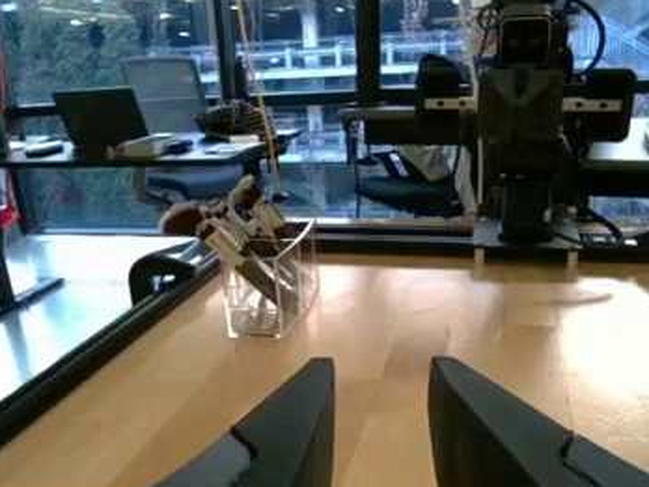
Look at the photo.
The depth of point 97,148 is 245.6 centimeters.
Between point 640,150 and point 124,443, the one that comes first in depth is point 124,443.
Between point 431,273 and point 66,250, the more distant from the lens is point 66,250.
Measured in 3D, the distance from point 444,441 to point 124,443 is 37.4 centimeters.
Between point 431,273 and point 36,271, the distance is 343.3 centimeters.
